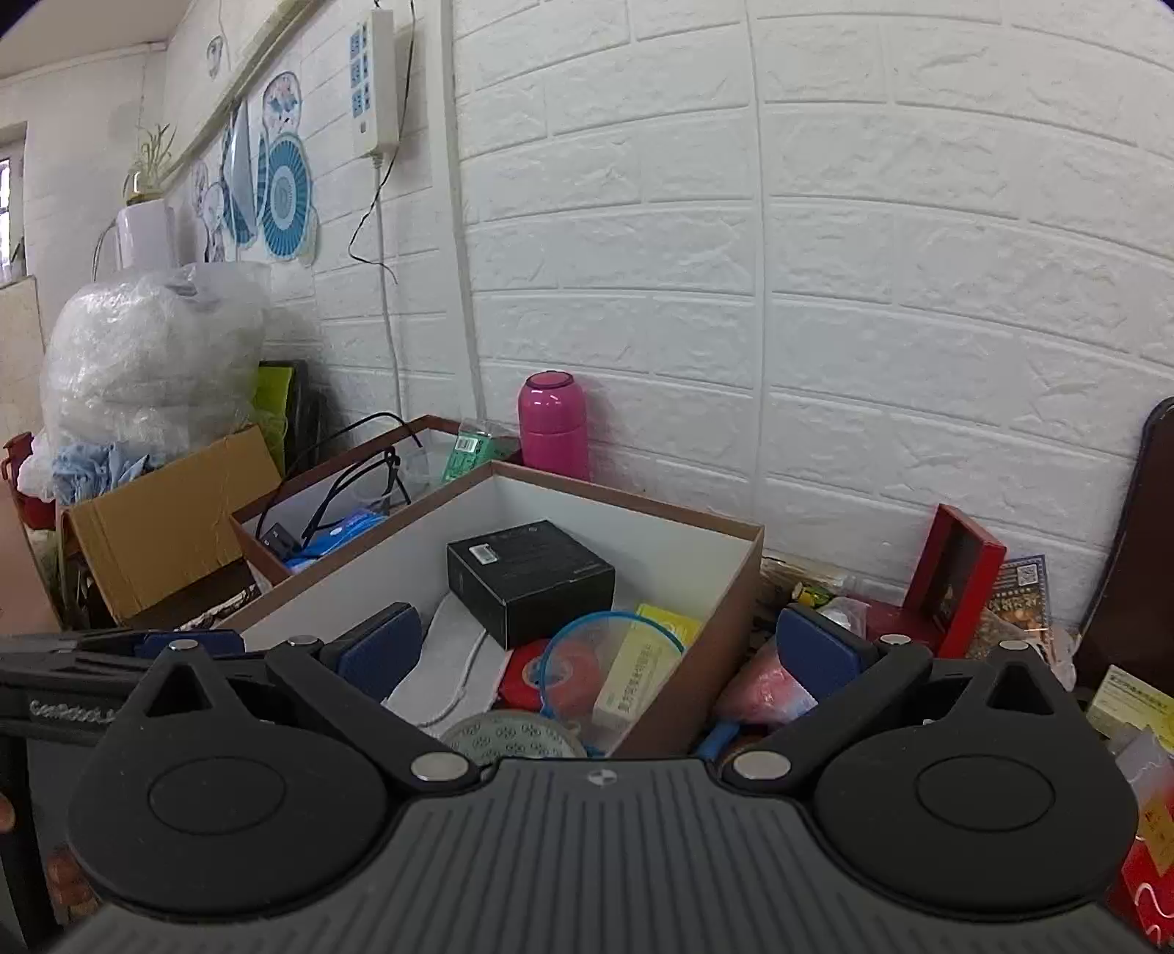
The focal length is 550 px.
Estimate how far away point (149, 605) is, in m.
0.511
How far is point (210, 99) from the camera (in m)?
0.788
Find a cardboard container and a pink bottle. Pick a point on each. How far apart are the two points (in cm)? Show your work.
Cardboard container: at (156, 534), depth ≈ 53.9 cm
Pink bottle: at (552, 405), depth ≈ 48.7 cm
Gap across the image ≈ 55.6 cm
Depth gap = 53.9 - 48.7 = 5.2 cm
Distance = sqrt(gap across the image^2 + depth gap^2) = sqrt(55.6^2 + 5.2^2) = 55.8 cm
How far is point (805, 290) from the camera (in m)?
0.377
